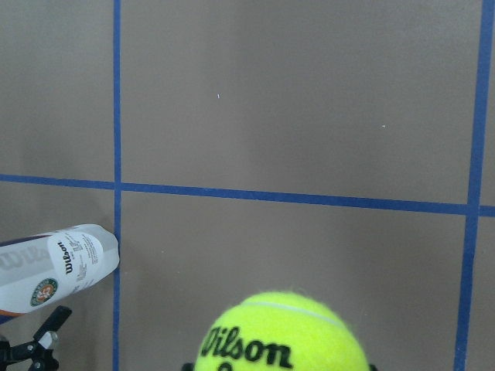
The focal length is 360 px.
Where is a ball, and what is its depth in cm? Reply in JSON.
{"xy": [275, 331], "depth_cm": 11.8}
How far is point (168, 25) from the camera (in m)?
0.42
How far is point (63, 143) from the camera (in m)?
0.48
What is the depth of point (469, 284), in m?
0.34
